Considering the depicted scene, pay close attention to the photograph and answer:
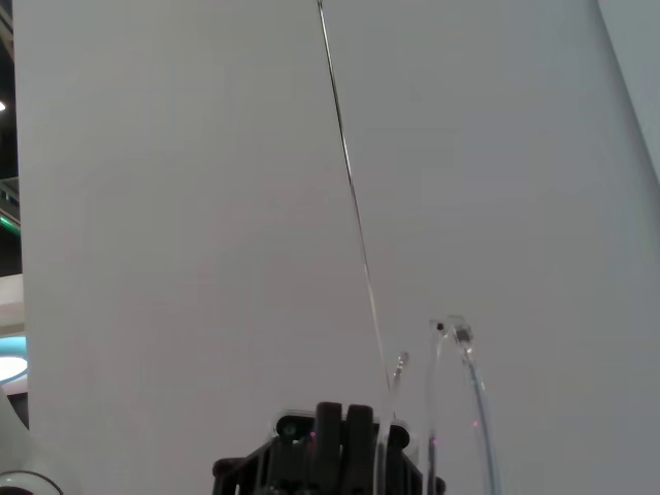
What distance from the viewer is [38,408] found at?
2.317ft

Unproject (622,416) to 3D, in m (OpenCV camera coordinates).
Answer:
(0.307, 0.180, 0.679)

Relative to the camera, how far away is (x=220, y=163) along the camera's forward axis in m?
0.791

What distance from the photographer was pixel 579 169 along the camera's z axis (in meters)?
0.768

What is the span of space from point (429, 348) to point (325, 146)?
0.282 metres

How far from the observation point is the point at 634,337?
70.5 centimetres

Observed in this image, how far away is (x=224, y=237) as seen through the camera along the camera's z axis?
2.496ft

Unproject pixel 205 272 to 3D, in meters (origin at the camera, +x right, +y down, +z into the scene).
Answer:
(-0.157, 0.029, 0.749)

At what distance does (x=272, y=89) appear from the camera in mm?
817

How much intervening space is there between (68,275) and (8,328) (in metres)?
2.306

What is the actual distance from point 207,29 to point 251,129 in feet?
0.534

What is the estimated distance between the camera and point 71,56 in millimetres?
852

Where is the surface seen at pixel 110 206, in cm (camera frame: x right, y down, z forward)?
(-28.1, -5.3, 78.2)

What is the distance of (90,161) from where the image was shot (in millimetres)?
803

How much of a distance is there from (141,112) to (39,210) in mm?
177

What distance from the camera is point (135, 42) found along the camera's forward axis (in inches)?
33.47

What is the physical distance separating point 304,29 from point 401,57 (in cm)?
13.6

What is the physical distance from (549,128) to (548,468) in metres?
0.403
